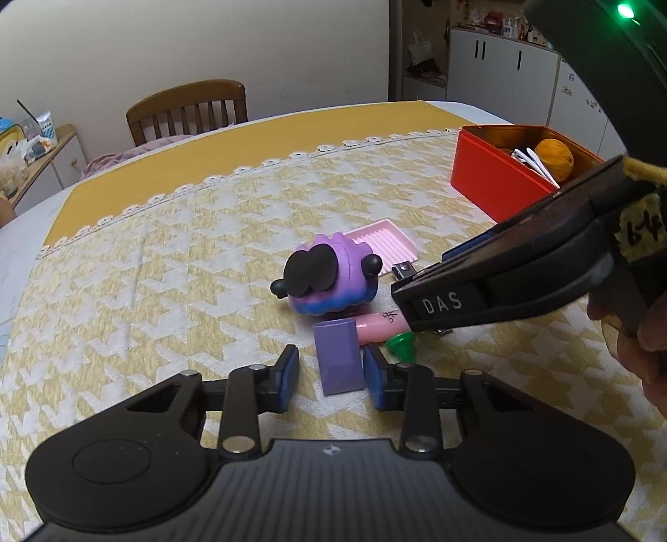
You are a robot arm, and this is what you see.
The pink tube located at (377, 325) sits 16.7 cm from the camera.
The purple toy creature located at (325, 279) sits 15.3 cm from the camera.
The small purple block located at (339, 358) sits 14.6 cm from the camera.
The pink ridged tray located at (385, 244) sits 23.0 cm from the camera.
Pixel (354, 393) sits 15.5 cm from the camera.
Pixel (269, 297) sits 20.5 cm from the camera.
